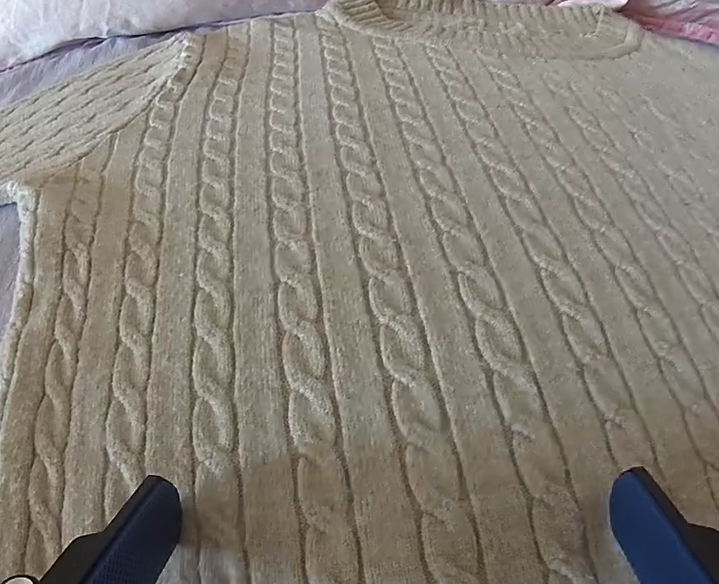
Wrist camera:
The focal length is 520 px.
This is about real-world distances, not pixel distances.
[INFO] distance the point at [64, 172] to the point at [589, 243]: 20.9 centimeters
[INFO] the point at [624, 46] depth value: 29.4 centimeters
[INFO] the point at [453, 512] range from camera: 10.6 centimeters
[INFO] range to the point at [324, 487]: 11.1 centimeters
